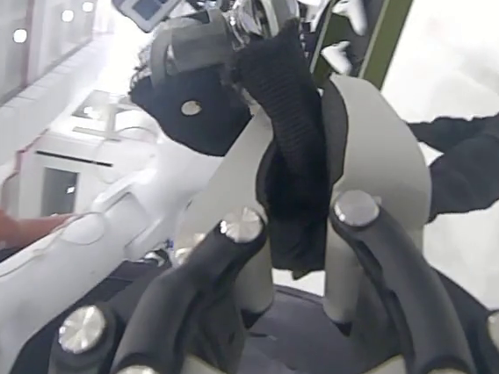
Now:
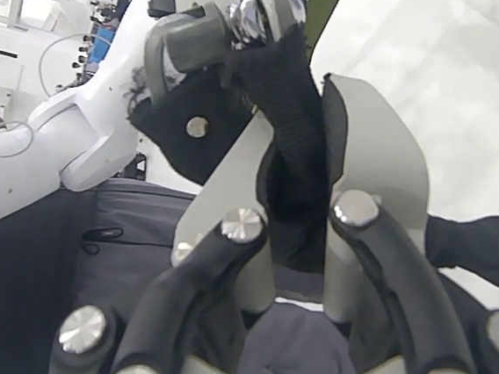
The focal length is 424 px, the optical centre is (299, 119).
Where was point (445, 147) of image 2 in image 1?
[486, 222]
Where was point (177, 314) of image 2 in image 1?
on the gripper
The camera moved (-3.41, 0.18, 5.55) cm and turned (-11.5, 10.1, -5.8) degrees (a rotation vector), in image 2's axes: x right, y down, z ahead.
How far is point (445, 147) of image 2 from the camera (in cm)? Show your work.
Match in image 1: (486, 222)
Lens distortion: small
With the camera's turn undone = (486, 222) rotated by (11.5, -10.1, 5.8) degrees = (392, 145)
Shift in x = 392 − 445 = -53 px
Pixels from centre = 392 − 299 = 93 px
Depth = (focal length × move right − pixels from centre × move ahead) ÷ shift = (424 × (-3.41) − 93 × 5.55) ÷ (-53) = (-1445.84 − 516.15) ÷ (-53) = -1961.99 ÷ (-53) = 37.0 cm
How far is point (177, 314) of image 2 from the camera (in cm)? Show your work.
Match in image 1: it moves with the camera, so can't triangulate
Estimated depth ≈ 7.0 cm
